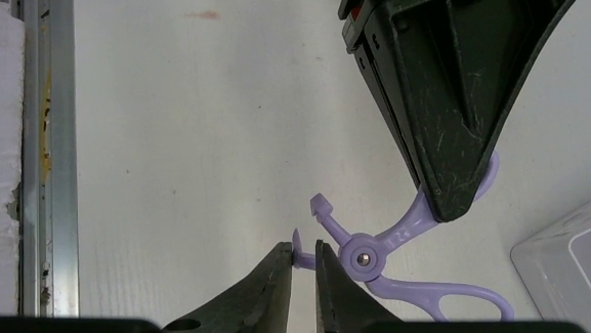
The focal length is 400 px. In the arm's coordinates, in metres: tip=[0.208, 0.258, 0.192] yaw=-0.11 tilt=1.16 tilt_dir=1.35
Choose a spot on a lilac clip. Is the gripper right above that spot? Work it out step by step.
Lilac clip: at (366, 256)
Going straight down, the gripper lands at: (256, 285)
Offset right in the picture ≈ 0.028 m
Offset up in the picture ≈ 0.001 m
Picture right, in the arm's axes = (cos(yaw), sin(yaw)) = (cos(-0.11), sin(-0.11)) = (0.994, -0.110)
Picture up, in the arm's axes = (-sin(yaw), cos(yaw)) = (0.110, 0.994)
Move = offset right × picture right + offset up × picture up = 0.028 × (0.994, -0.110) + 0.001 × (0.110, 0.994) = (0.028, -0.002) m
Goal = tip + move = (0.208, 0.258) + (0.028, -0.002) = (0.236, 0.256) m
Length of the move = √(0.028² + (-0.002)²) = 0.028 m
Lined up (within 0.02 m)? 0.028 ≥ 0.02, so no
